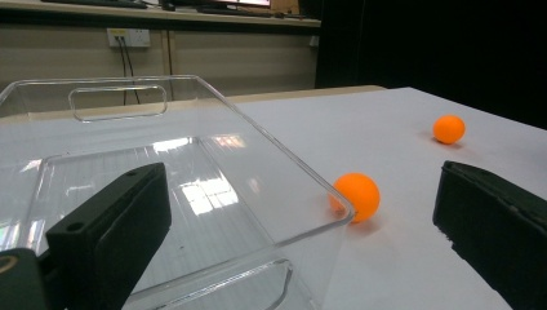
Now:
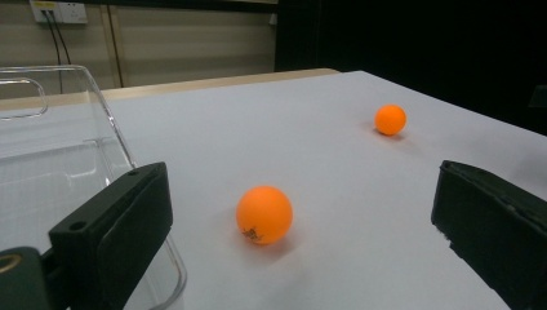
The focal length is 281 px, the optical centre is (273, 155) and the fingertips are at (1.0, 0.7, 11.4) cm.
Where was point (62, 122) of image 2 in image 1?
[172, 122]
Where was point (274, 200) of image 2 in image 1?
[365, 185]
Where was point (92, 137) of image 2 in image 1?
[194, 135]
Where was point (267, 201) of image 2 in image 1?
[360, 185]
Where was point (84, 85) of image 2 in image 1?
[195, 93]
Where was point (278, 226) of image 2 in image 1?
[369, 207]
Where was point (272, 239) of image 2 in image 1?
[363, 218]
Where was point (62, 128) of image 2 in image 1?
[171, 128]
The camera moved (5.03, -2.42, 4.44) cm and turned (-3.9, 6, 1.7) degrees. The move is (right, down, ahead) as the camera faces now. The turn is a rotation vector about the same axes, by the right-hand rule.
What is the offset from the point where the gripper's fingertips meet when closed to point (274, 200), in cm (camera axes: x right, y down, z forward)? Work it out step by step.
In image 1: (365, 185)
Lens distortion: small
With the camera's turn undone = (365, 185) rotated by (3.9, -6, -1.7) degrees = (334, 163)
Parallax in x = 334 - 274 = 60 px
Pixels from centre = 334 - 273 = 61 px
Depth = (focal length * move right - pixels from centre * move ahead) / parallax = (281 * 5.03 - 61 * 4.44) / 60 = (1413.43 - 270.84) / 60 = 1142.59 / 60 = 19.0 cm
Right of the camera = (x - centre x) * depth / focal length = (274 - 273) * 19.0 / 281 = 0.1 cm
Down from the camera = (y - centre y) * depth / focal length = (200 - 155) * 19.0 / 281 = 3.0 cm
From the fingertips = (right, down, depth) - fingertips = (0.1, 3.0, 19.0) - (1.0, 0.7, 11.4) = (-0.9, 2.3, 7.6) cm
Would closing now pinch that exact spot? no
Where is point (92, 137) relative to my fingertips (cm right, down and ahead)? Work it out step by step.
In image 1: (194, 135)
Lens distortion: small
With the camera's turn undone = (194, 135) rotated by (3.9, -6, -1.7) degrees = (160, 117)
Parallax in x = 160 - 92 = 68 px
Pixels from centre = 160 - 273 = -113 px
Depth = (focal length * move right - pixels from centre * move ahead) / parallax = (281 * 5.03 - (-113) * 4.44) / 68 = (1413.43 - (-501.72)) / 68 = 1915.15 / 68 = 28.2 cm
Right of the camera: about -18.4 cm
Down from the camera: about -1.8 cm
From the fingertips = (right, down, depth) - fingertips = (-18.4, -1.8, 28.2) - (1.0, 0.7, 11.4) = (-19.4, -2.5, 16.8) cm
Would closing now pinch that exact spot? no
